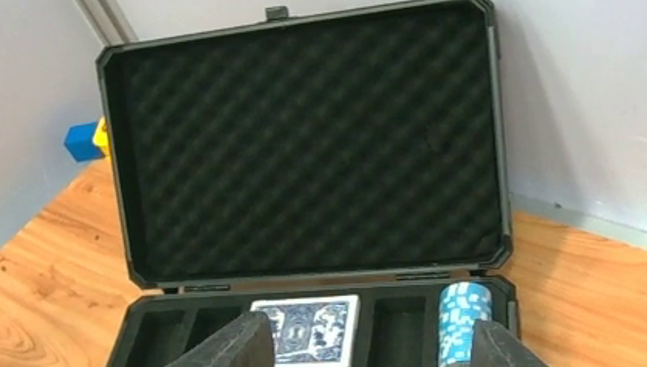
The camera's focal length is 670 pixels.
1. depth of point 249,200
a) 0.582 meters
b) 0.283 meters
a
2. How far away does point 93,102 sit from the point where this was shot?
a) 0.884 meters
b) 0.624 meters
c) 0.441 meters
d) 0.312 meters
a
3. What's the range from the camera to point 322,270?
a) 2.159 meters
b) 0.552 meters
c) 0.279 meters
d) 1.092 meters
b
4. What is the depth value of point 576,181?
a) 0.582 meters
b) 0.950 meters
a
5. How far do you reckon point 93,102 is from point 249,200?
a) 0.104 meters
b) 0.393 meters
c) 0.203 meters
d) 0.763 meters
b
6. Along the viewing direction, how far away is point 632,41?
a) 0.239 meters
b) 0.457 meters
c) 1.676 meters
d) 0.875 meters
b
